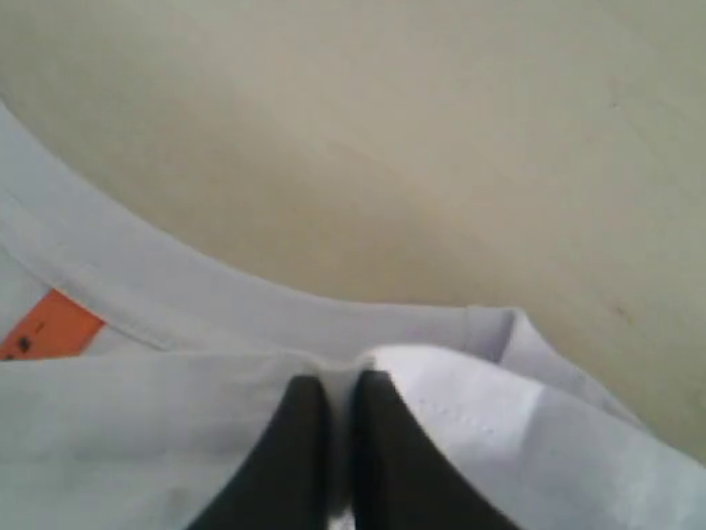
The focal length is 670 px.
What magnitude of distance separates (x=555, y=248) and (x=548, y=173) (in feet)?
0.072

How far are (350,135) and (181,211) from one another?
0.052 m

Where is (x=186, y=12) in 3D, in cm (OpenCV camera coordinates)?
(-4.9, -7.4, 19.6)

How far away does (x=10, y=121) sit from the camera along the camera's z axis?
0.184 metres

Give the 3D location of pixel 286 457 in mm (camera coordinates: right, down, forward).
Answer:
(-9, 25, 88)

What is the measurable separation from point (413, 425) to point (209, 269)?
93 mm

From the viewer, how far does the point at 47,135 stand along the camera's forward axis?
18.6 centimetres

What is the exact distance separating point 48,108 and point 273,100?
63 mm

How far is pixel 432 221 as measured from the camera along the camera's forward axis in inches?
7.45

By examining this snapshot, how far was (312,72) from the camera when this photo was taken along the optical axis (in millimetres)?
195

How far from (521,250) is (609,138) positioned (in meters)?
0.043

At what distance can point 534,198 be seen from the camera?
19.3 centimetres

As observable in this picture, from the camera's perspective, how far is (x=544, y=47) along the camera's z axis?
200 millimetres

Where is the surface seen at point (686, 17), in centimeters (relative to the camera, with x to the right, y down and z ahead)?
(10.0, -7.5, 20.4)

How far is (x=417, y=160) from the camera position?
0.192 metres

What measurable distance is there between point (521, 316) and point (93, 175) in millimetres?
123

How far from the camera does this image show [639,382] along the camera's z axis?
18.5 cm

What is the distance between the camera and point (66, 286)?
0.165 m
